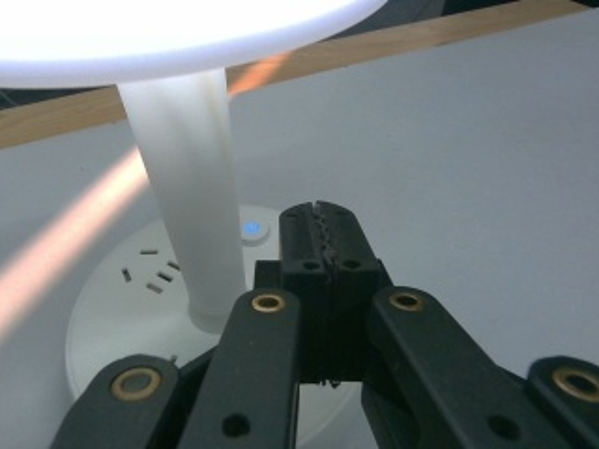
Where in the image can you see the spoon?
I don't see a spoon.
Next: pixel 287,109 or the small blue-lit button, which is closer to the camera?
The small blue-lit button
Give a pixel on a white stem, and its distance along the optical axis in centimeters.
188,197, 10.2 centimetres
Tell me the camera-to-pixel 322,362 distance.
About 8.0 centimetres
